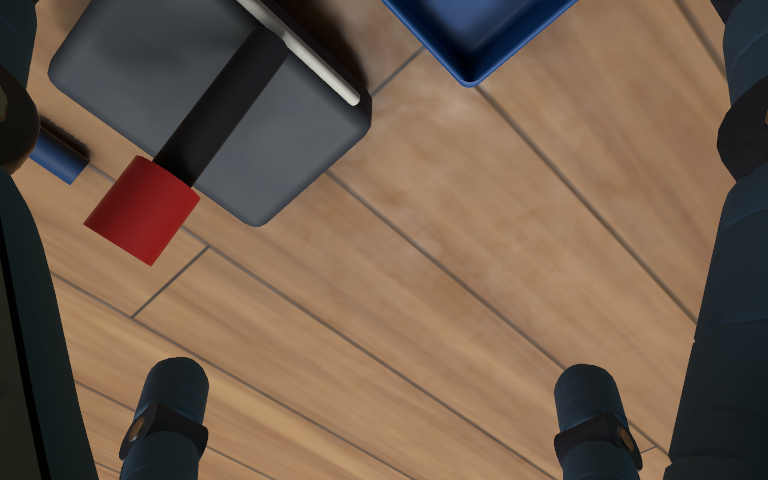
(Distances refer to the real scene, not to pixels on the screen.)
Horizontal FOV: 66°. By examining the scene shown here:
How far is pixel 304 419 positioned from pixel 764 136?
60.2 cm

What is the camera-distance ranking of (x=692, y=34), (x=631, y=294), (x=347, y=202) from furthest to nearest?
(x=631, y=294)
(x=347, y=202)
(x=692, y=34)

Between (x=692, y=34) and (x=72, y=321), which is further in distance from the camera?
(x=72, y=321)

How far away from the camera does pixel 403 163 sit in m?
0.42

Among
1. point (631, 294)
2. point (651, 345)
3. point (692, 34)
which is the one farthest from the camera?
point (651, 345)

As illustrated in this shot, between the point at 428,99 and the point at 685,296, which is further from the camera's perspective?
the point at 685,296

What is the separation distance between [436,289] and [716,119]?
0.24 metres

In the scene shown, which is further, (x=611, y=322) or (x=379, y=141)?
(x=611, y=322)

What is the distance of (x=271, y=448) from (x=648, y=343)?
1.337 feet

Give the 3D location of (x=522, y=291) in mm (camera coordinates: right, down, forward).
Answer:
(118, 44, 499)

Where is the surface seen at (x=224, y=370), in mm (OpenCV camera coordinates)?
(-154, 126, 568)

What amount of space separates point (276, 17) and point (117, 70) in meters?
0.10

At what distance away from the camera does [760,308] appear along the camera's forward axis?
5.1 cm

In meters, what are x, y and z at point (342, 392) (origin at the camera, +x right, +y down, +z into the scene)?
(-0.042, 0.153, 0.587)

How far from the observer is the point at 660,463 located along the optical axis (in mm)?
661

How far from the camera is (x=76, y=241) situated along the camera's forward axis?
0.47 metres

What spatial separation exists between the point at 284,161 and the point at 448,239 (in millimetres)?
159

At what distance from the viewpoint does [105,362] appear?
56.3 centimetres

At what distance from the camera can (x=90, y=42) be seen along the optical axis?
0.32m

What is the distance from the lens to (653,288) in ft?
1.62

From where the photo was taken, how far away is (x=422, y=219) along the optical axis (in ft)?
1.49

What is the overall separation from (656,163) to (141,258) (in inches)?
13.68

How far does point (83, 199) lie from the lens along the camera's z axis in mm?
445
